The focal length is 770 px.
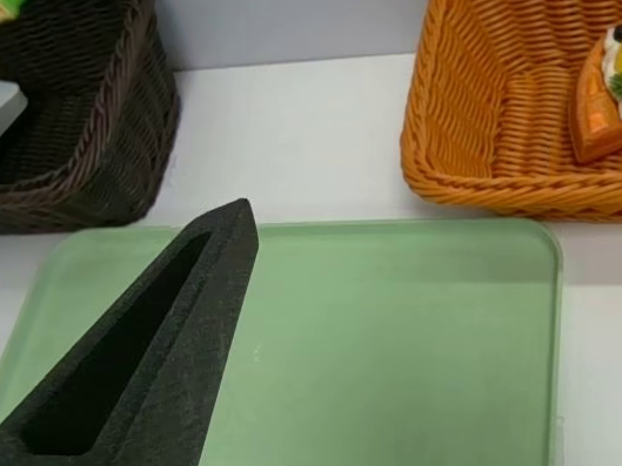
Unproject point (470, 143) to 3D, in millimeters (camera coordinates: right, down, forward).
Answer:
(105, -59, 494)

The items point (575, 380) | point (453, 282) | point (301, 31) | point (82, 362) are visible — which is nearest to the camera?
point (82, 362)

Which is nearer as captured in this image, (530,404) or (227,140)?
(530,404)

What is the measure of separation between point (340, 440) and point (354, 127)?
0.797 feet

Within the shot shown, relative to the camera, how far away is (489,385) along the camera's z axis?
1.426 feet

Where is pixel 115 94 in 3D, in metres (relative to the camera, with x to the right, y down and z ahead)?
(-0.122, -0.090, 0.539)

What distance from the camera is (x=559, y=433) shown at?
0.41 metres

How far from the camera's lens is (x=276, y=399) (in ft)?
1.59

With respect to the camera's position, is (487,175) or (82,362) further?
(487,175)

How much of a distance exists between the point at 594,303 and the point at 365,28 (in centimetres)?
28.4

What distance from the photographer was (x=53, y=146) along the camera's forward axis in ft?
2.22

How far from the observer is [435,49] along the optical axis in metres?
0.47

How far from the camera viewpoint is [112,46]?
0.65 metres

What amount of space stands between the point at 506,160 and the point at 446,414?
179mm

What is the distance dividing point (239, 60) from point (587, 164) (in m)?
0.32

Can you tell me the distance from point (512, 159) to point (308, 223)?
14.5cm

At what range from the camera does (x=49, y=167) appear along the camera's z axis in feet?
2.17

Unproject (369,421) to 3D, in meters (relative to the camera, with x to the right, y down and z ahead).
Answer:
(0.036, 0.113, 0.453)

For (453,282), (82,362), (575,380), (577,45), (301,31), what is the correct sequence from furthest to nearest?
(301,31)
(577,45)
(453,282)
(575,380)
(82,362)

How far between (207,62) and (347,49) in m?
0.12

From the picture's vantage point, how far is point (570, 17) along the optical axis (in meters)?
0.51

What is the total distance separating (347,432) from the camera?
45.5 centimetres

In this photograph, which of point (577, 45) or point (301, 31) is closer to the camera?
point (577, 45)
